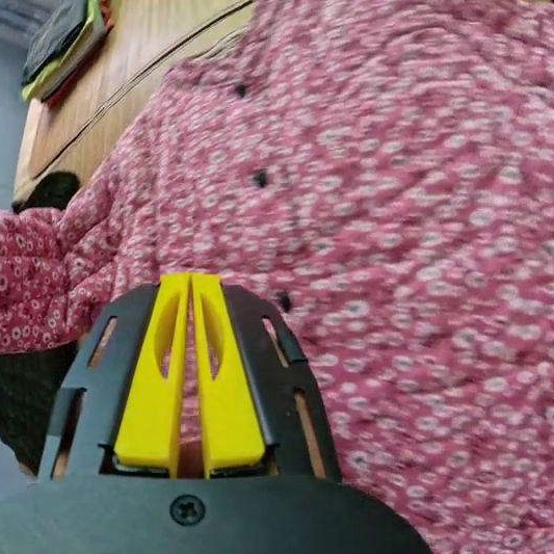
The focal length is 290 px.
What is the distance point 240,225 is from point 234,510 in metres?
0.211

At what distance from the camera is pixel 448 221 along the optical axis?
17.5 cm

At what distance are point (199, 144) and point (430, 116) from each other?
206mm

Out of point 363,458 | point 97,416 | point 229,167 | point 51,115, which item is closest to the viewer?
point 97,416

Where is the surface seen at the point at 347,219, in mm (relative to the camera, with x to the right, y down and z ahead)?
(50, -39, 202)

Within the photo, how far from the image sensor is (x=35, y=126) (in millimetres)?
585

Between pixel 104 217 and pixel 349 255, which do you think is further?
pixel 104 217

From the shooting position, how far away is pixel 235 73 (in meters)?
0.256

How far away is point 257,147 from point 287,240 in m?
0.089

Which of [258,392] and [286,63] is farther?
[286,63]

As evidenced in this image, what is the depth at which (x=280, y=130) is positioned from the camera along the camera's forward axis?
23.1cm

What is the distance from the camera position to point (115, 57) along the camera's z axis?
427 millimetres

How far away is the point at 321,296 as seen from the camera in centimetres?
20.7

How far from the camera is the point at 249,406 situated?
2.72 inches

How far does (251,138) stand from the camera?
24.2 cm

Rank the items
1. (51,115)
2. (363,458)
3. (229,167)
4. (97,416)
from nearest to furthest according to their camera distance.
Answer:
(97,416) → (363,458) → (229,167) → (51,115)

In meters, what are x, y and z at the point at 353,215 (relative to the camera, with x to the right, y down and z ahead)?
(0.054, -0.042, 0.200)

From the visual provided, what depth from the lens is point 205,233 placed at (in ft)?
0.808

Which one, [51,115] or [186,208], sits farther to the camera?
[51,115]

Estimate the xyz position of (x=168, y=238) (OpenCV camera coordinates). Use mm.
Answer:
(-101, -38, 260)

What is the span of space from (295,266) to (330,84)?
153 mm

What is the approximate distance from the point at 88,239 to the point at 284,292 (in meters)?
0.256

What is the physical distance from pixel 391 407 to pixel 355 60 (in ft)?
0.848
